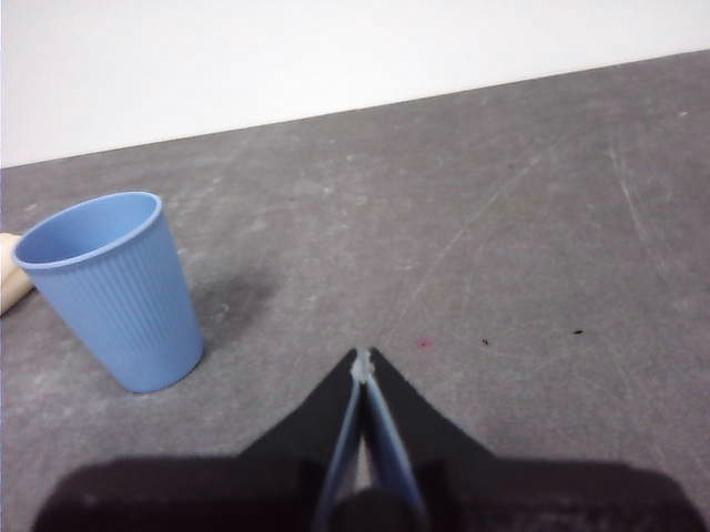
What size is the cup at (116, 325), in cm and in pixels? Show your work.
Actual span ≈ 12.0 cm
Edge pixels: (79, 204), (137, 392)
Span in pixels = sqrt((137 - 79)^2 + (392 - 204)^2) = 197 px
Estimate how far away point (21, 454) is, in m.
0.291
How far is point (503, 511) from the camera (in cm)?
5.3
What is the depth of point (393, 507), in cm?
7.9
